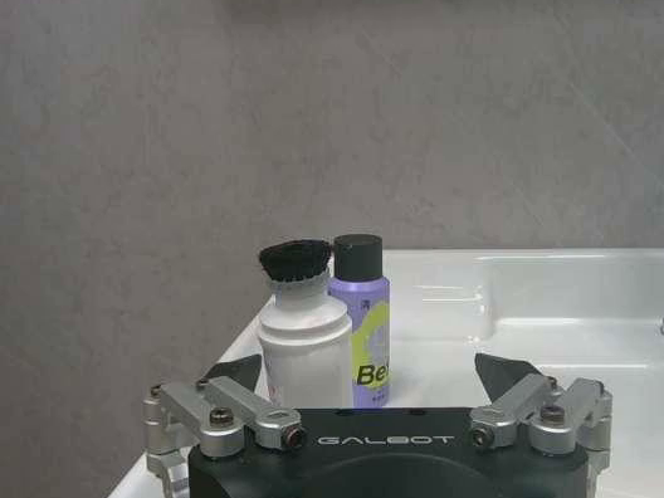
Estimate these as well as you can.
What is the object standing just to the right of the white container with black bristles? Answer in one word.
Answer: Bottle
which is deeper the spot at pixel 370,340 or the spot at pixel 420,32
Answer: the spot at pixel 420,32
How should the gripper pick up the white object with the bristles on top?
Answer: Grip it gently around its white body and avoid pressing on the bristles.
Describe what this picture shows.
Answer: A robot gripper is in front of a white sink or basin, with a purple item and a white item topped with black bristles standing near a grey wall.
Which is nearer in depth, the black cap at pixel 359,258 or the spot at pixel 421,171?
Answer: the black cap at pixel 359,258
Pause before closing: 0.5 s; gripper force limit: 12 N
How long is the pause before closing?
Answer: The pause before closing is 0.5 s.
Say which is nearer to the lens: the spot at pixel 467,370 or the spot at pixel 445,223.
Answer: the spot at pixel 467,370
